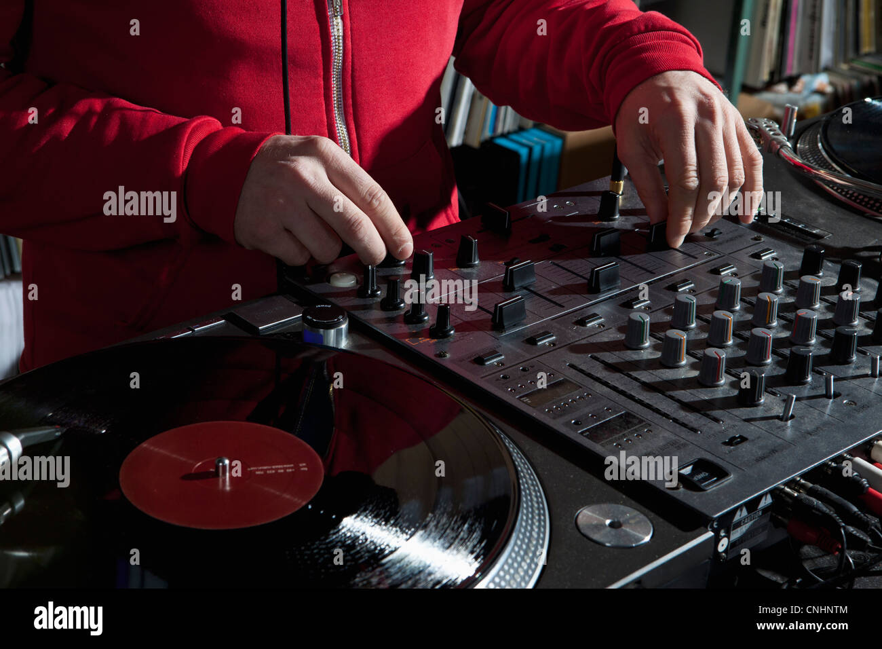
### How far is the red record label @ 211,493 away from the spot at 598,334?
A) 0.110 m
B) 0.176 m
C) 0.281 m
C) 0.281 m

### What is the distance between the camera and the red record label?
A) 0.461 m
B) 0.693 m
B) 0.693 m

### Tell me the distance between the camera and the spot at 109,136.
A) 0.449 m
B) 0.938 m
B) 0.938 m

### So how far away from us is the spot at 598,334 in this picture?
A) 1.797 m
B) 0.422 m
C) 0.870 m
D) 3.709 m
C) 0.870 m

### Depth estimate for the spot at 382,483, please.
A) 0.408 m
B) 0.709 m
B) 0.709 m

### Estimate the distance that separates the spot at 553,344 and the spot at 382,483.
A) 0.126 m
B) 0.189 m
B) 0.189 m

### Is the spot at 553,344 out past 1 m from the camera?
A) No
B) Yes
A) No

